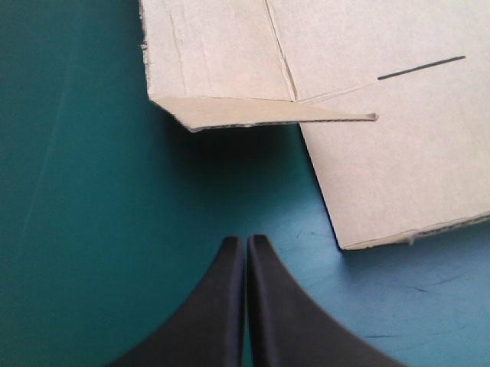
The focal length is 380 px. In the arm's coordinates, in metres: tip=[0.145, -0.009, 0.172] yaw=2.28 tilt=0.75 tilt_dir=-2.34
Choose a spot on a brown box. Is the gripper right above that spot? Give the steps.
Brown box: pixel (398, 160)
Where the gripper would land: (262, 286)
Error right in the image ~ 0.084 m
Error up in the image ~ 0.069 m
Image right, in the arm's axes = (cos(yaw), sin(yaw)) = (cos(2.28), sin(2.28)) = (-0.651, 0.759)
Image up, in the arm's axes = (-sin(yaw), cos(yaw)) = (-0.759, -0.651)
Move = error right * image right + error up * image up = 0.084 * (-0.651, 0.759) + 0.069 * (-0.759, -0.651) = (-0.107, 0.019) m
Goal = tip + move = (0.145, -0.009) + (-0.107, 0.019) = (0.038, 0.010) m
Length of the move = sqrt((-0.107)**2 + 0.019**2) = 0.109 m
Lined up (within 0.02 m)? 0.109 >= 0.02, so no
